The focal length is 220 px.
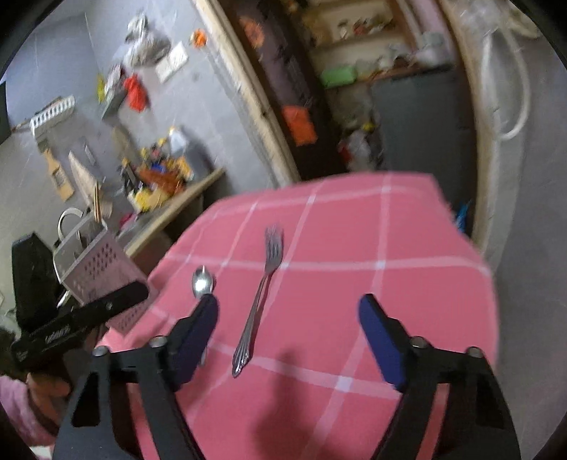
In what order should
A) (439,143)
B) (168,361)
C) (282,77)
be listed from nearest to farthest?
(168,361) < (439,143) < (282,77)

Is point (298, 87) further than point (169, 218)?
Yes

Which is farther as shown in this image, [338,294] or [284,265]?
[284,265]

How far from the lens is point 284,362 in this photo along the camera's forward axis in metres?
0.139

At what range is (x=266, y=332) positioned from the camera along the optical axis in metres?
0.174

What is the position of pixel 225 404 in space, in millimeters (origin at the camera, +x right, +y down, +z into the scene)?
(-45, 132, 125)

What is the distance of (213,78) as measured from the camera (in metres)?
0.592

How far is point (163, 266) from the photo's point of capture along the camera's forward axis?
0.368 m

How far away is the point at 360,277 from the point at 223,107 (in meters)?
0.724

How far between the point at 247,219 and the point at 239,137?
1.653 feet

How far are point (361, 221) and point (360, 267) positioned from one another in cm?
6.0

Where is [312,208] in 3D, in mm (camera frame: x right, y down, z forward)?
(36, -27, 279)

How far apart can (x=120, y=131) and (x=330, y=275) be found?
49.34 inches

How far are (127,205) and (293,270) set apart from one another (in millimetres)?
1084

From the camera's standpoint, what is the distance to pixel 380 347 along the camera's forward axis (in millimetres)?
75

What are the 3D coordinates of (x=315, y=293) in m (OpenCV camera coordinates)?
(0.028, 0.055, 0.185)

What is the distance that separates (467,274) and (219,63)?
803mm

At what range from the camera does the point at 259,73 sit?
62.6cm

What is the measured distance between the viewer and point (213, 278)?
0.902 ft

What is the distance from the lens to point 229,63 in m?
0.547

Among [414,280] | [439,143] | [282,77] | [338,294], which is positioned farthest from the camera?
[282,77]

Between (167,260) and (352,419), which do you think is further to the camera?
(167,260)

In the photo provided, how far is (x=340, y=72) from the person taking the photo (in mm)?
1307
